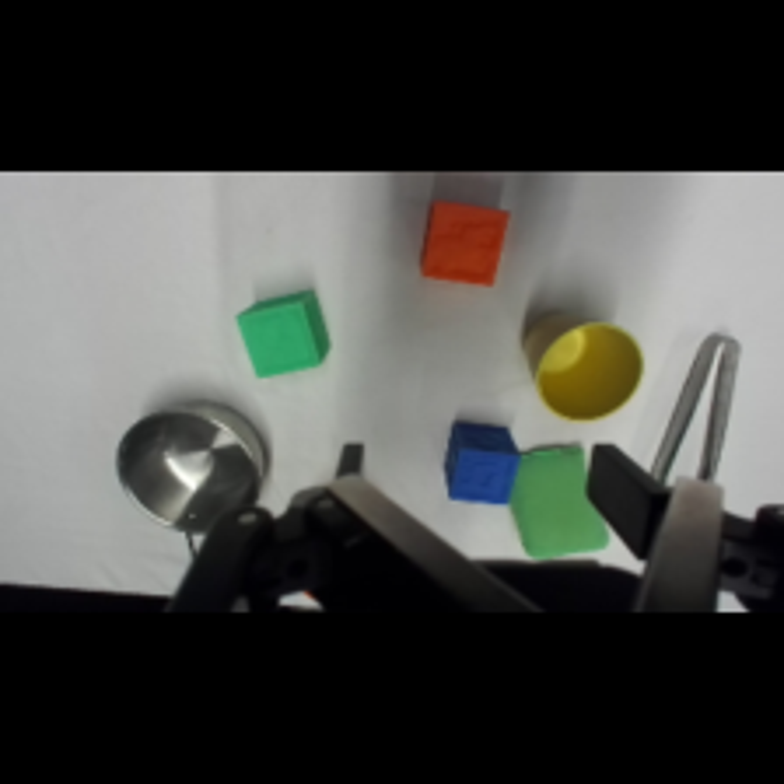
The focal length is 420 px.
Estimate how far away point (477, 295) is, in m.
0.379
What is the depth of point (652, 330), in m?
0.389
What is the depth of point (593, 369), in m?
0.375
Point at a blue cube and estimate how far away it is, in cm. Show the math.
Position in the image: (484, 460)
Edges: (477, 503), (487, 430)
Apparent size = sqrt((487 - 477)^2 + (503 - 430)^2) = 74 px
Real size ≈ 7.0 cm
Distance from the camera = focal length * real size / apparent size = 420 * 7.0 / 74 = 39.7 cm
